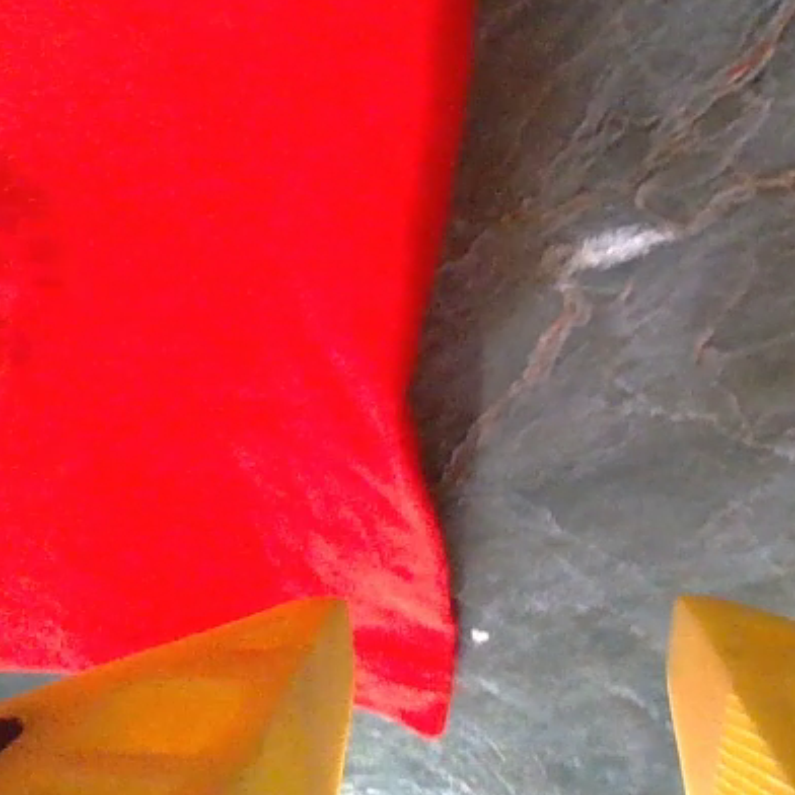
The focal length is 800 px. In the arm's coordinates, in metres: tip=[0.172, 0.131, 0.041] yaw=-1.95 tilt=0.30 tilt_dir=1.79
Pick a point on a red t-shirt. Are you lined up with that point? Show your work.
Red t-shirt: pixel (134, 260)
Spot straight below the gripper: (557, 468)
Gap right in the picture ~ -0.058 m
Gap up in the picture ~ 0.030 m
Picture right, in the arm's axes = (cos(yaw), sin(yaw)) = (cos(-1.95), sin(-1.95)) = (-0.370, -0.929)
Picture up, in the arm's axes = (-sin(yaw), cos(yaw)) = (0.929, -0.370)
Move = gap right * picture right + gap up * picture up = -0.058 * (-0.370, -0.929) + 0.030 * (0.929, -0.370) = (0.049, 0.043) m
Target = tip + move = (0.172, 0.131) + (0.049, 0.043) = (0.221, 0.174) m
Length of the move = sqrt(0.049**2 + 0.043**2) = 0.065 m
Lined up (within 0.02 m)? 0.065 >= 0.02, so no
